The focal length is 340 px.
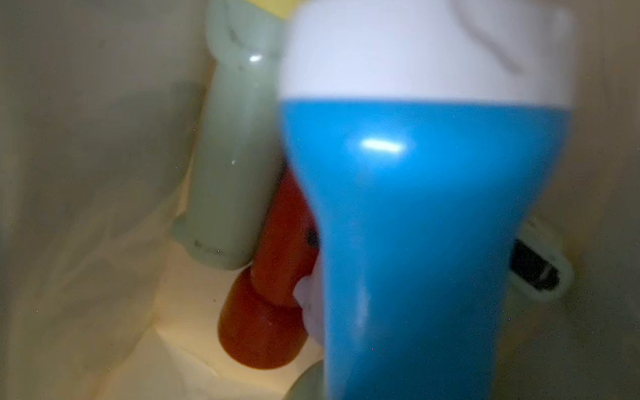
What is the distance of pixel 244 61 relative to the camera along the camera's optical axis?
0.400 ft

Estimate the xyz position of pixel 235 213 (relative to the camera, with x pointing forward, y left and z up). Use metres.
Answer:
(0.145, 0.033, -0.006)

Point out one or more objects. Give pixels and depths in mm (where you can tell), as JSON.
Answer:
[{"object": "inner red flashlight", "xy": [269, 305], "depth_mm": 150}, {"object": "pale green flashlight", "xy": [236, 163], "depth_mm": 137}, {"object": "half-hidden flashlight", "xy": [538, 269]}, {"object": "blue flashlight", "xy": [418, 243]}]

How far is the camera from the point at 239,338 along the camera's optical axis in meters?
0.155

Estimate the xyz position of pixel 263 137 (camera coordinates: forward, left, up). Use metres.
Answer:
(0.132, 0.019, 0.021)

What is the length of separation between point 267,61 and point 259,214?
5.6 centimetres

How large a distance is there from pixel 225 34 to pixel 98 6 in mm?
32

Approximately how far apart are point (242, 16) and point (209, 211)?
6.8 cm

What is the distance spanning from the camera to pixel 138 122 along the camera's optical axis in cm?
13.3

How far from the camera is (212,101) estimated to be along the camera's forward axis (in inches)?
5.28

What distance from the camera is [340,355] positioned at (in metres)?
0.069

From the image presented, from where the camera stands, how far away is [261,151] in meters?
0.135

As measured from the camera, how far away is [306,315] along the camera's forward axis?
0.139 metres

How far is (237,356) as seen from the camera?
0.158m
